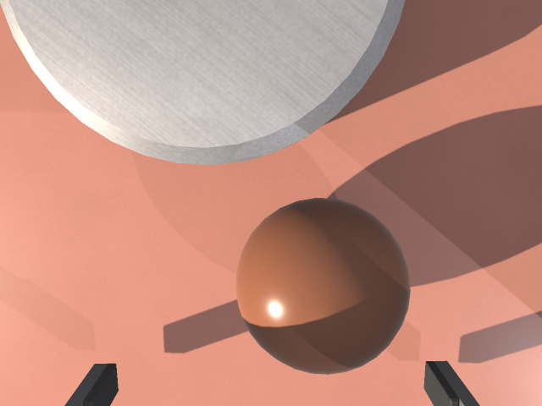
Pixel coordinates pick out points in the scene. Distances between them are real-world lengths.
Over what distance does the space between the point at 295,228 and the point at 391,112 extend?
50 mm

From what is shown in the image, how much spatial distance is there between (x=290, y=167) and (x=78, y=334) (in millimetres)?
86

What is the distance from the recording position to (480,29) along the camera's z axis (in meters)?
0.115

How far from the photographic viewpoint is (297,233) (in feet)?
0.303

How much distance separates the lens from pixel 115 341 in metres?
0.136

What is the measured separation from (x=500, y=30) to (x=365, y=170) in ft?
0.169

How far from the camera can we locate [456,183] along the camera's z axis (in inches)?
4.85

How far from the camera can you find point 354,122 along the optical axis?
4.76 inches

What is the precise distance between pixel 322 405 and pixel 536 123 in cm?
10.7

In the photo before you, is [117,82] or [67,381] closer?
[117,82]

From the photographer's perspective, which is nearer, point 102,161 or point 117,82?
point 117,82

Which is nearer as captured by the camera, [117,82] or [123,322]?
[117,82]

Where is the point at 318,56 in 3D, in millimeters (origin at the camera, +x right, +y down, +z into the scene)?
(9, -29, 84)

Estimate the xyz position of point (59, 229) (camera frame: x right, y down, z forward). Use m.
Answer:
(-0.064, 0.008, 0.130)

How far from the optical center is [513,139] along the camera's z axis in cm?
12.0

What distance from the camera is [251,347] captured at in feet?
0.443

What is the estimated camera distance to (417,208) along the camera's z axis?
12.5 centimetres

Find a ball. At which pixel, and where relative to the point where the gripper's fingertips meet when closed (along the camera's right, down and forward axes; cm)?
(323,286), offset (1.0, -3.5, -4.1)
